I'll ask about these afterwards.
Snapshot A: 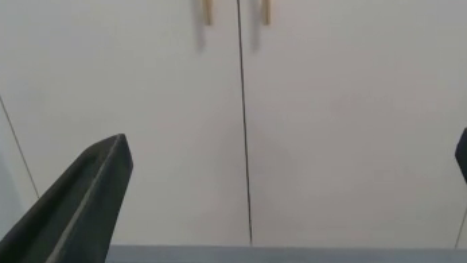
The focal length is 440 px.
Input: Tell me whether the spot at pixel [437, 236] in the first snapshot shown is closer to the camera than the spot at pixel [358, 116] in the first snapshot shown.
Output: no
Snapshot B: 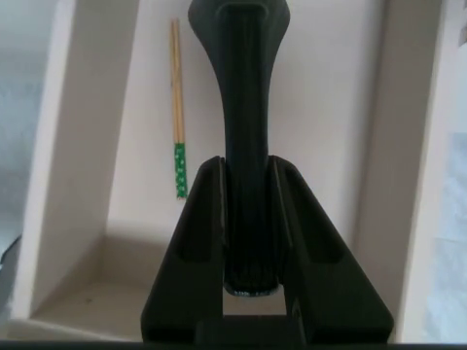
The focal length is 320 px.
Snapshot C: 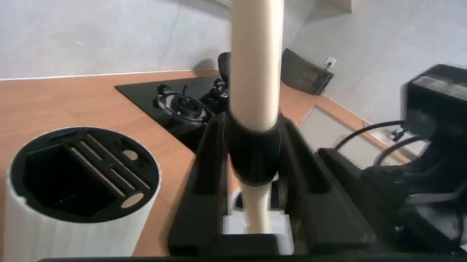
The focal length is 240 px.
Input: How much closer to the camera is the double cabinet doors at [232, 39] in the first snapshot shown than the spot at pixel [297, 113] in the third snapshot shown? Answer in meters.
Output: 0.667 m
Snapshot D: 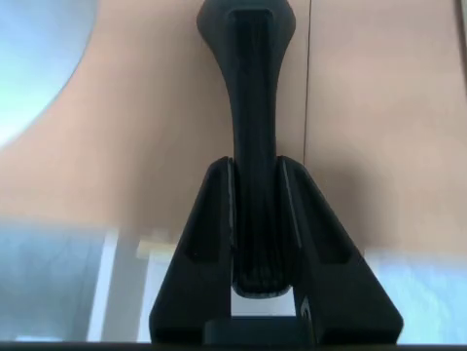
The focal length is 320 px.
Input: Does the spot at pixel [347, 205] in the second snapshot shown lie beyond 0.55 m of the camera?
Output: no
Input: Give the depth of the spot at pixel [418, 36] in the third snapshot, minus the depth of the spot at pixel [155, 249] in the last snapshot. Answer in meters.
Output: 1.302 m
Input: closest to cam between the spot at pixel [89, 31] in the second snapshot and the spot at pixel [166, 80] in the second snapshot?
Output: the spot at pixel [89, 31] in the second snapshot
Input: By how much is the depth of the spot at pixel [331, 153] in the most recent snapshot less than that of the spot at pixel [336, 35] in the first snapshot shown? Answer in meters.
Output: 0.472 m
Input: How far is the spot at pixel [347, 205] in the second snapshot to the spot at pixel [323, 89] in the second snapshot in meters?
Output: 0.150 m
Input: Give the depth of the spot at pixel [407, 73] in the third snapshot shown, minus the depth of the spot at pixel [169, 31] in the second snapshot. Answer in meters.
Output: 1.117 m
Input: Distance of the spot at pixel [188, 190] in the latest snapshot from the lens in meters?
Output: 0.174 m
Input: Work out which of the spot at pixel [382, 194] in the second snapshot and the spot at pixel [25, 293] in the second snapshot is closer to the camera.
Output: the spot at pixel [25, 293] in the second snapshot
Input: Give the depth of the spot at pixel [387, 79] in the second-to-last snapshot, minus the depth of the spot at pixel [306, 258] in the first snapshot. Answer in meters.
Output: 0.652 m
